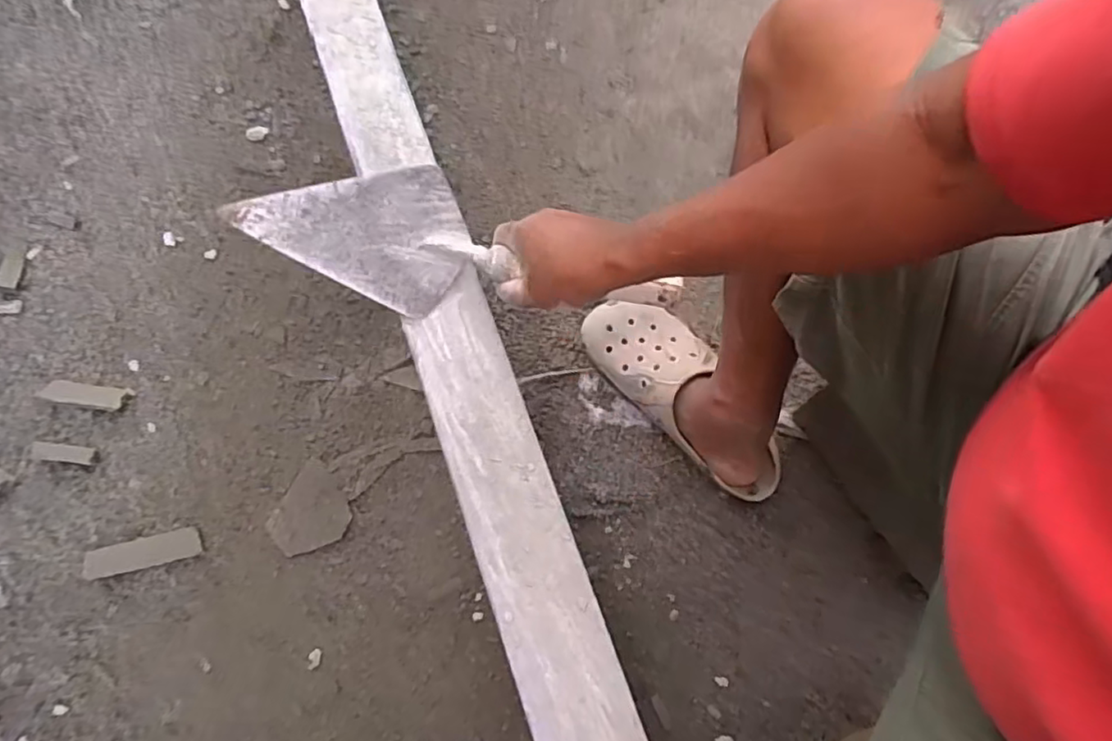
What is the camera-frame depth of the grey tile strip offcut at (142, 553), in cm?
65.8
